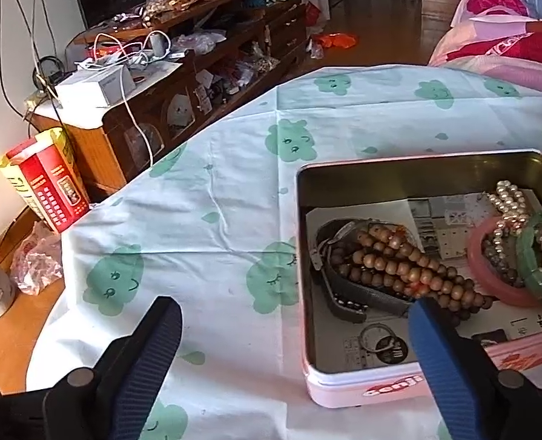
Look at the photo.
Please report the distance between the lens and the spot at (465, 367).
0.074m
Tell me how far into the scene the spot at (107, 288) sits, measured from the camera.
0.241m
The spot at (190, 287) closer than the spot at (515, 378)?
no
